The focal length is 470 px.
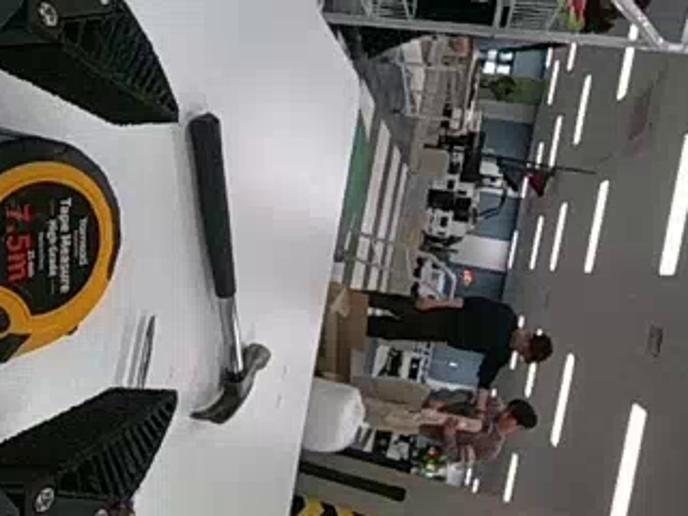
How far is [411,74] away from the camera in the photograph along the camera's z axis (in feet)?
17.231

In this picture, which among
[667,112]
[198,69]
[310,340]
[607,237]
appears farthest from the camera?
[607,237]

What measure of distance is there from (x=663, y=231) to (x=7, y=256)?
513.5cm

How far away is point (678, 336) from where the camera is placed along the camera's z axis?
3619 millimetres

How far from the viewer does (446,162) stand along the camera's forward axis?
6.702m

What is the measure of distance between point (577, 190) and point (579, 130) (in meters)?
1.269

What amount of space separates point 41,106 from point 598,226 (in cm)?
699.0

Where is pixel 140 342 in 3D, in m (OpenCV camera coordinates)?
(-0.125, 0.053, 0.289)

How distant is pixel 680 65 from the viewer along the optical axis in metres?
4.547

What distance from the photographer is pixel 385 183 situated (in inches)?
202.82

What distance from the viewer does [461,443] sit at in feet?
11.104

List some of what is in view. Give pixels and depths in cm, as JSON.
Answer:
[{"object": "tape measure", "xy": [46, 248], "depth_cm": 16.1}]

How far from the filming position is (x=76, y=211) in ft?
0.557

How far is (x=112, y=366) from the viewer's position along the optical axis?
0.268m

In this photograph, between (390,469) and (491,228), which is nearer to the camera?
(390,469)

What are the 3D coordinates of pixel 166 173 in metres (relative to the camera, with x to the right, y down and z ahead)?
(-0.108, -0.052, 0.284)

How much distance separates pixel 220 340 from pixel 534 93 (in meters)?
11.112

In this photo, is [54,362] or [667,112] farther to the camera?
[667,112]
